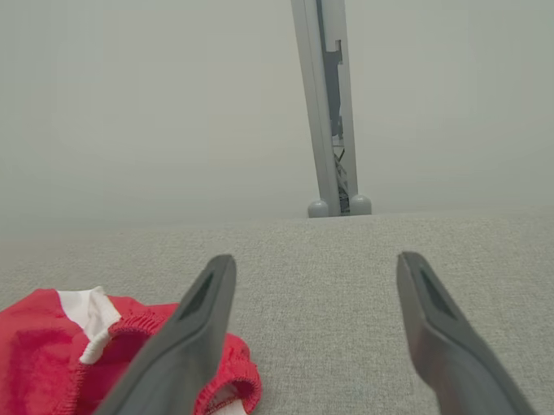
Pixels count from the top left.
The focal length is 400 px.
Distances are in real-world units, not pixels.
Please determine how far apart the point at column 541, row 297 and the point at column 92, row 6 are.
Roughly 0.713 m.
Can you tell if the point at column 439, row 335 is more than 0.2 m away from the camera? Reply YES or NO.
NO.
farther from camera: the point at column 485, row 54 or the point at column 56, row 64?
The point at column 56, row 64.
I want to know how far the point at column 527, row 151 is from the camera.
Roughly 0.634 m.
